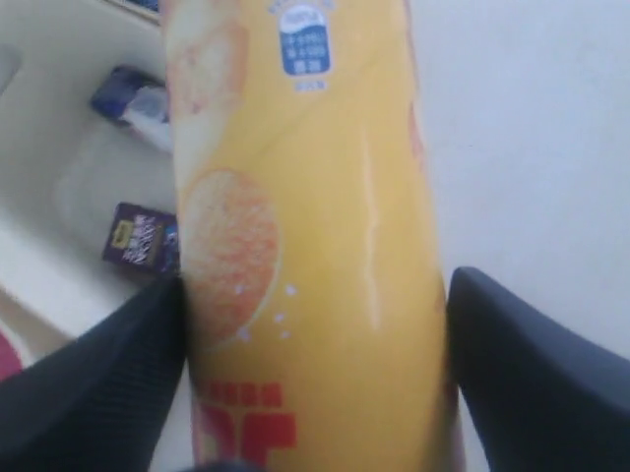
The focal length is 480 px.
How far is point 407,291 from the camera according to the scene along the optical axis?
0.325 feet

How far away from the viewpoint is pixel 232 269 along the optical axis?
9.6 centimetres

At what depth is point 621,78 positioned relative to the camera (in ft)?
1.210

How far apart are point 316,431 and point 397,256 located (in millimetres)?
37

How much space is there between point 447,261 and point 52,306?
0.878ft

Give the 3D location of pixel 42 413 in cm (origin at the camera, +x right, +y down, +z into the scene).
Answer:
(-3.6, 2.7, 6.5)

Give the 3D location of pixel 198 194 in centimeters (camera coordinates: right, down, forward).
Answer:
(-2.4, -0.4, 10.3)

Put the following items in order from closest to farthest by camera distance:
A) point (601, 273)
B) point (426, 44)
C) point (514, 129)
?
point (601, 273) < point (514, 129) < point (426, 44)

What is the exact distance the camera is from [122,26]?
1.053 feet

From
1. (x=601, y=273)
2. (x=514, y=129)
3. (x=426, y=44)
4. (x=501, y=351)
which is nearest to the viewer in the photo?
(x=501, y=351)

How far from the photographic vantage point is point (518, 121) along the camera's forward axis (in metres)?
0.380

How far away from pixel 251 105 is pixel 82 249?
14.90 inches

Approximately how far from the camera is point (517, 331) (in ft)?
0.290

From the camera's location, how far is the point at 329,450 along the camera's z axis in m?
0.091

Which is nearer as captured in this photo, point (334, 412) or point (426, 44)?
point (334, 412)

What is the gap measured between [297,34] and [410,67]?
0.030 m

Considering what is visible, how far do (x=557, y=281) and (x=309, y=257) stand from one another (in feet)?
1.015

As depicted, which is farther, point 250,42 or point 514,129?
point 514,129

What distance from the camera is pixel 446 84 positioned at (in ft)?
1.319

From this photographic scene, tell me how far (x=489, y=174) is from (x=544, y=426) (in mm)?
322

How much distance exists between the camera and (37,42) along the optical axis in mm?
361

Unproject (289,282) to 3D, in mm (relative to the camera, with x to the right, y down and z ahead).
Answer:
(-4, 13, 93)

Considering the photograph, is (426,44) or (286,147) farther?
(426,44)
